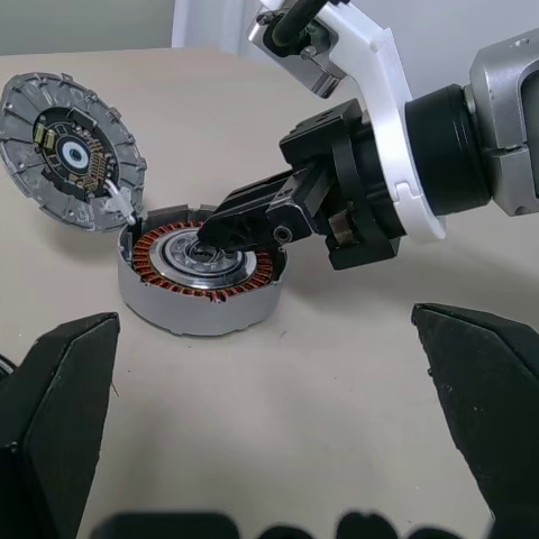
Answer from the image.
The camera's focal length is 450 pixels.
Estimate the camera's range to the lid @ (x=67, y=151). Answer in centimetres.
That's 23.0 cm.
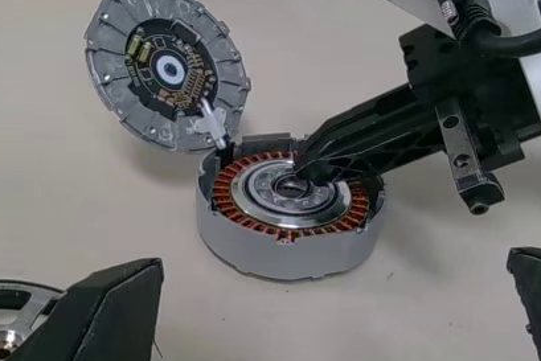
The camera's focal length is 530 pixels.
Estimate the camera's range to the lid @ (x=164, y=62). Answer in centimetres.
That's 25.1 cm.
